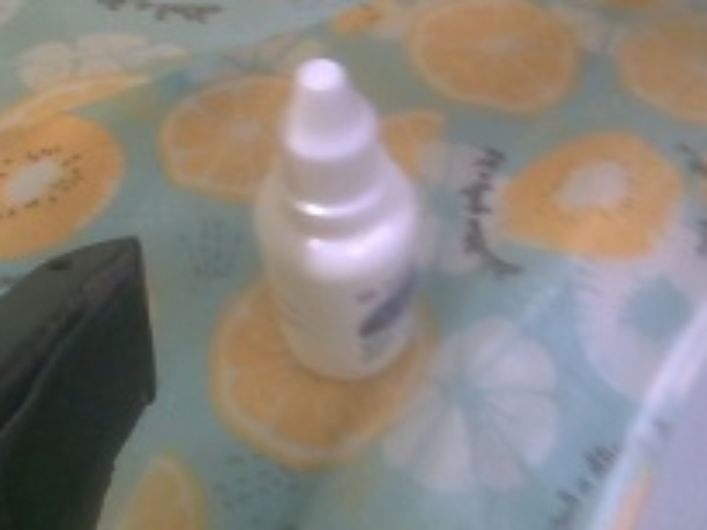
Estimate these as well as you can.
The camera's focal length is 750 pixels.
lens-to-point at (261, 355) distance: 0.172 meters.
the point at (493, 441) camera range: 0.158 meters.
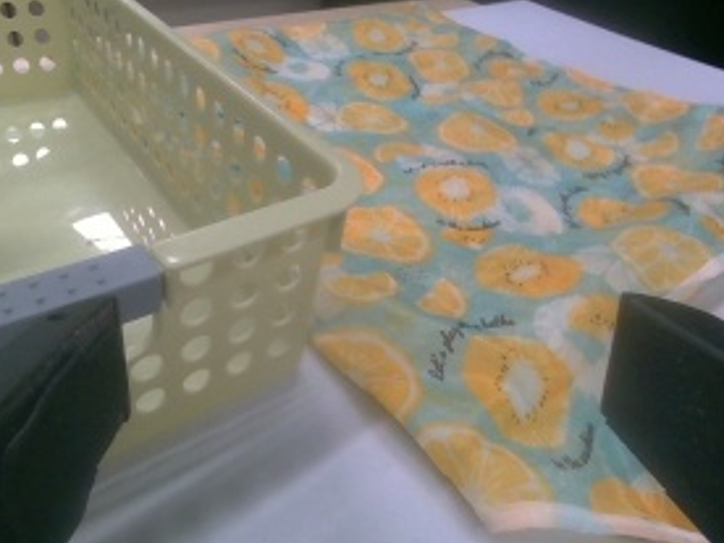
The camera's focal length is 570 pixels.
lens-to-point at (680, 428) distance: 0.083 meters.
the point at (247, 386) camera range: 0.188 meters.
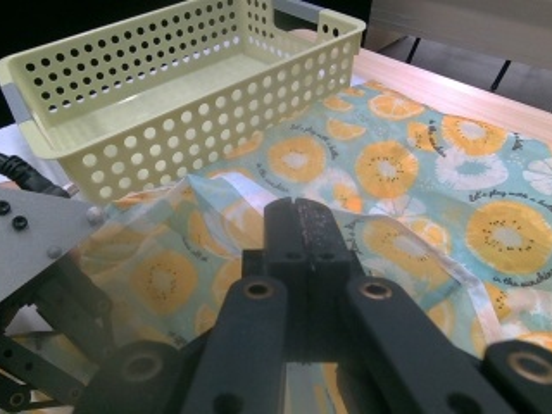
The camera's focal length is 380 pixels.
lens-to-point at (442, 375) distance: 0.051 meters.
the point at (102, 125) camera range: 0.395 meters.
